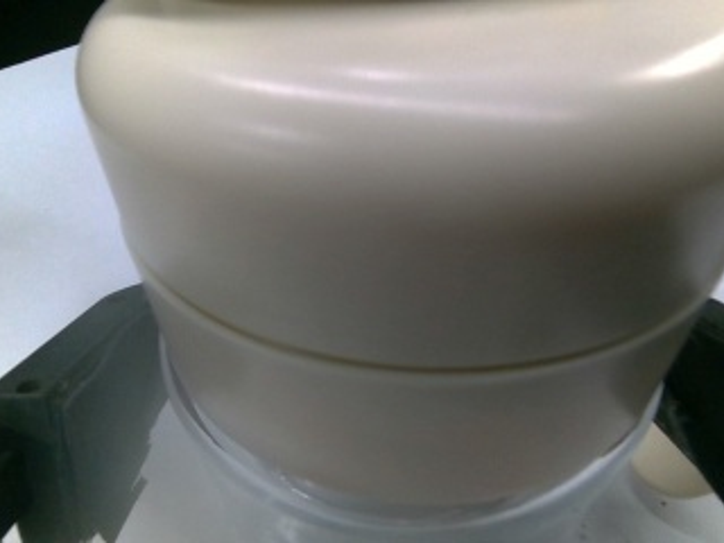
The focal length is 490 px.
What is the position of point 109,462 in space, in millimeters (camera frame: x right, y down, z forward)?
(-35, 27, 67)

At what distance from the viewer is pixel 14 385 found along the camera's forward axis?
2.26 inches

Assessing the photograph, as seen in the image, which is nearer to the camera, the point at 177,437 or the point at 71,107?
the point at 177,437

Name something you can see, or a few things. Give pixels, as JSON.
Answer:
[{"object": "jar", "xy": [440, 227]}]

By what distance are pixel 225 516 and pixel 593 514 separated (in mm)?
91

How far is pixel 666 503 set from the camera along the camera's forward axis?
12.6 centimetres

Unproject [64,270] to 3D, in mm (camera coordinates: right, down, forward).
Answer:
(-119, 0, 193)

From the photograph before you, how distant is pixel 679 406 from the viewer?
8.0 centimetres

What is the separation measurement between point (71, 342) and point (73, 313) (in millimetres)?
126

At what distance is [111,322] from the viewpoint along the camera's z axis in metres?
0.071

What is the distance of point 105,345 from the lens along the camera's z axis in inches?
2.62

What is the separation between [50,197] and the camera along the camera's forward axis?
231 mm

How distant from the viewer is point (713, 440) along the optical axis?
7.4 cm

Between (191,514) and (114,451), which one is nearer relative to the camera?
(114,451)

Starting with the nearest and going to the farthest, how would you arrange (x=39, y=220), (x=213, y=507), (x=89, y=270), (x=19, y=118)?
(x=213, y=507) → (x=89, y=270) → (x=39, y=220) → (x=19, y=118)

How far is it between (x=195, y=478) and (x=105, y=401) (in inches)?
2.93

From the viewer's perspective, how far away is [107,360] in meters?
0.066

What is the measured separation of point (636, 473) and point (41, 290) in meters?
0.207
